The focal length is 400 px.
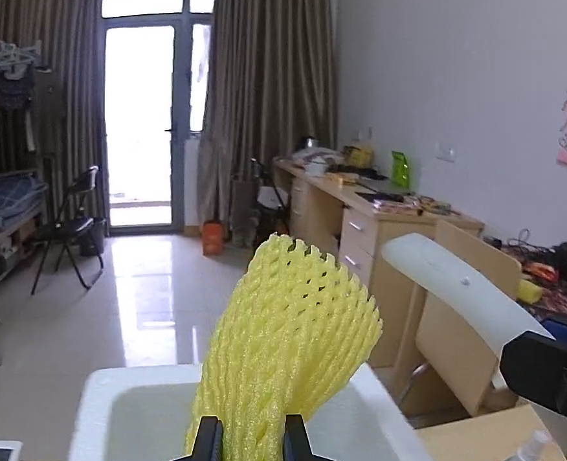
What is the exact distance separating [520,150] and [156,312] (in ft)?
6.608

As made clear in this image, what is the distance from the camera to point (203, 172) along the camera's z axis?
3.387 meters

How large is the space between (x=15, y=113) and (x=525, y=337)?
3721 mm

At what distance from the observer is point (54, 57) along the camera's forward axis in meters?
2.770

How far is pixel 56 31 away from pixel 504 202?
135.27 inches

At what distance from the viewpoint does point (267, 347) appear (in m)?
0.118

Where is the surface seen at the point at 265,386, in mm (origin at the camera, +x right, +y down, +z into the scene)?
(-5, 44, 108)

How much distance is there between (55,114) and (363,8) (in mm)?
2572

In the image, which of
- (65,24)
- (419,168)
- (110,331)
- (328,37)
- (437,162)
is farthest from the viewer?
(328,37)

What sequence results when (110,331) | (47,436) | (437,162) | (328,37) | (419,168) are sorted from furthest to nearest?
(328,37) → (419,168) → (437,162) → (110,331) → (47,436)

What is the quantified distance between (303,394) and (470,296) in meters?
0.062

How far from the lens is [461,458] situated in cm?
34.8

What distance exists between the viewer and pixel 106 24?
299.0 centimetres

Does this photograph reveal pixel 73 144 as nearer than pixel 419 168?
No

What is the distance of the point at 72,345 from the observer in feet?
5.608

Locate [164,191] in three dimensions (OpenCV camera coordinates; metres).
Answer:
(-1.067, -0.385, 3.539)

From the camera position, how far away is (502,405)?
2.747ft

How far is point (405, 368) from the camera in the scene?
129.3 cm

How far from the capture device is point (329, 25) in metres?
3.272

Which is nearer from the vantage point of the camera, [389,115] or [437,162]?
[437,162]

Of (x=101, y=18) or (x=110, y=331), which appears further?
(x=101, y=18)

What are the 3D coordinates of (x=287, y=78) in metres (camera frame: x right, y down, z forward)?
(0.057, -1.343, 3.329)

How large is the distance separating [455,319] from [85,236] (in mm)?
2558
